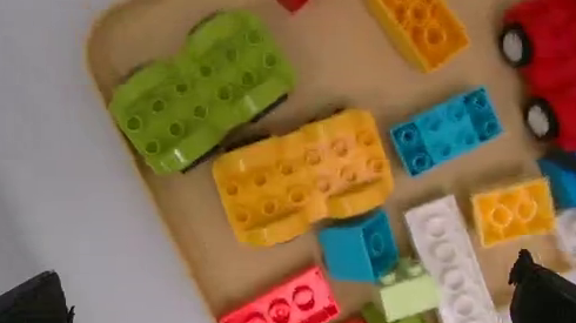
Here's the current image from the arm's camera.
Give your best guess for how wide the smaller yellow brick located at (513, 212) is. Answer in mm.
roughly 32 mm
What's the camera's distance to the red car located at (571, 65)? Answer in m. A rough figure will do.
roughly 0.27 m
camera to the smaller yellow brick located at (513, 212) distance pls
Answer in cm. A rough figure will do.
roughly 27 cm
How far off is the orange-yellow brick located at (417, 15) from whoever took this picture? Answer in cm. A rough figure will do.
roughly 27 cm
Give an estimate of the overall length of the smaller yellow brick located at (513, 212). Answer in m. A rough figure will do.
roughly 0.05 m
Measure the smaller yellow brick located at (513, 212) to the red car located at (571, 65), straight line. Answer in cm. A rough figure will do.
roughly 9 cm
